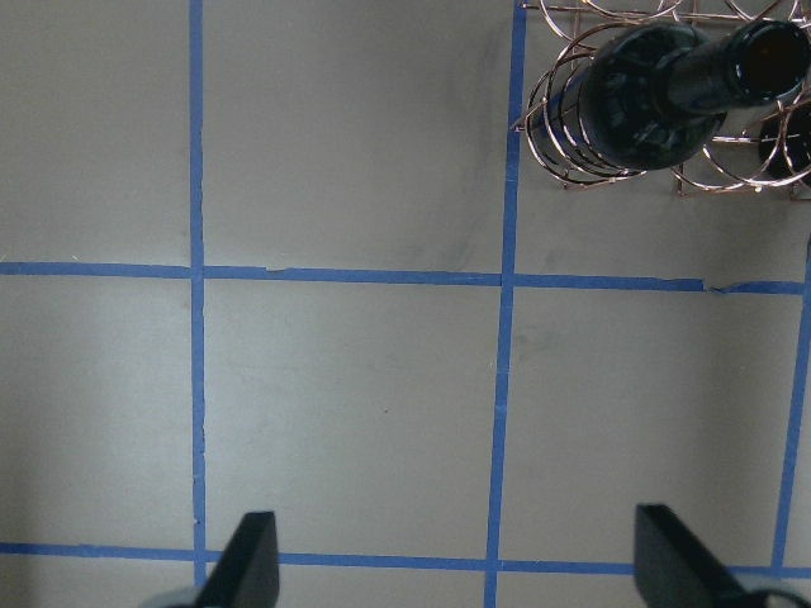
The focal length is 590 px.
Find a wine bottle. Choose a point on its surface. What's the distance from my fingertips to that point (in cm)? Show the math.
Where the fingertips would meet: at (452, 520), depth ≈ 16.0 cm
Wine bottle: at (640, 108), depth ≈ 27.2 cm
Ahead = object depth - fingertip depth = 27.2 - 16.0 = 11.2 cm
Right of the fingertips ≈ 9.5 cm
Down from the fingertips ≈ -14.9 cm
Distance = √(ahead² + right² + down²) = √(11.2² + 9.5² + (-14.9)²) = 20.9 cm
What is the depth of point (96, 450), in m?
0.481
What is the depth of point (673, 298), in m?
0.459
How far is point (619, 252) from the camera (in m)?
0.455
